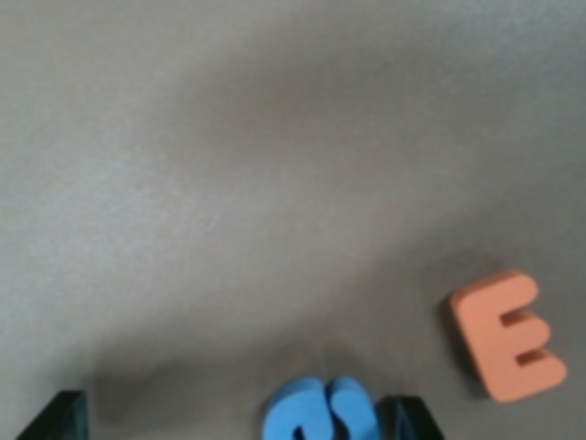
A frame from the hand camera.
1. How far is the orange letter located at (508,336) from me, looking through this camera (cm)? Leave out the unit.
13.7
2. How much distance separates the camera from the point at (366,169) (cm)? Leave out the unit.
14.0
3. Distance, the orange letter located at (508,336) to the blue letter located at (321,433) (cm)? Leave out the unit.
5.6
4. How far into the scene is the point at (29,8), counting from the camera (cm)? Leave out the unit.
13.5
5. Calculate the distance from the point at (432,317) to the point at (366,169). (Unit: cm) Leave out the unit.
4.5
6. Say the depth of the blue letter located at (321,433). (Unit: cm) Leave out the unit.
14.2
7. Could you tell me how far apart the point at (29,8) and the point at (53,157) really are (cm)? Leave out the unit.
3.9
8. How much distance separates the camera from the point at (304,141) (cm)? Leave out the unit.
13.9
